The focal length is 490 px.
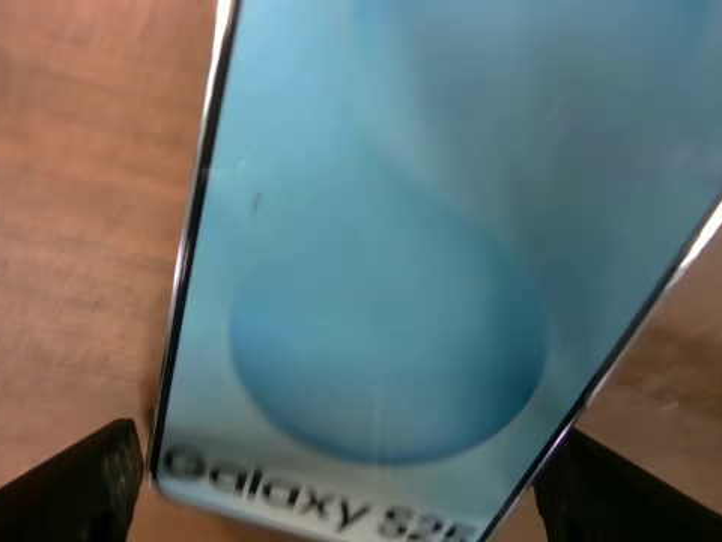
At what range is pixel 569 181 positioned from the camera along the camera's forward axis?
66 mm

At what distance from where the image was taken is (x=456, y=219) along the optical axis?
0.068 metres

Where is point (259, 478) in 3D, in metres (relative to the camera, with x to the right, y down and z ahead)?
(-0.019, 0.038, 0.088)

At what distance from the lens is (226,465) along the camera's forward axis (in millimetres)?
87

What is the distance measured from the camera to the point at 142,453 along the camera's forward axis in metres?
0.100

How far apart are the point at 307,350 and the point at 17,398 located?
66 millimetres

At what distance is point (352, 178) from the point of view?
0.066m

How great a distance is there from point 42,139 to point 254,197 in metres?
0.036

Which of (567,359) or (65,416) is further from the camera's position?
(65,416)

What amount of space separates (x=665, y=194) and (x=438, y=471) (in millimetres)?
56

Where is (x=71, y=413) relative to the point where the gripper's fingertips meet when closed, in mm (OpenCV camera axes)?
(-55, -5, 2)

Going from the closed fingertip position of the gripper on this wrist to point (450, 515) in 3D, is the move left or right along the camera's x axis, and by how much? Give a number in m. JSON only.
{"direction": "right", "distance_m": 0.021}

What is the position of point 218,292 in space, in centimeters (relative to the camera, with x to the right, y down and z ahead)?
(-2.1, 0.3, 7.3)

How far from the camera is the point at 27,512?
0.060 m

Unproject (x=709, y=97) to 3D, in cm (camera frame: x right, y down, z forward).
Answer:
(4.4, -2.2, 6.2)

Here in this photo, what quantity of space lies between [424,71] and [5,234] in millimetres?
73

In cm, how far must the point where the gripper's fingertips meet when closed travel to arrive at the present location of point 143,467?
4.3

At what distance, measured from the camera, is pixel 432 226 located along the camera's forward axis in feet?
0.224

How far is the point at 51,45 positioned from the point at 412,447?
0.272ft

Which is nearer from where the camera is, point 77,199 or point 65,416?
point 77,199

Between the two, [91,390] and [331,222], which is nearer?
[331,222]

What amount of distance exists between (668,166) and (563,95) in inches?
0.71

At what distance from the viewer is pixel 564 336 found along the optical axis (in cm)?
7.5

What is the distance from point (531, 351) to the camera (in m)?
0.076
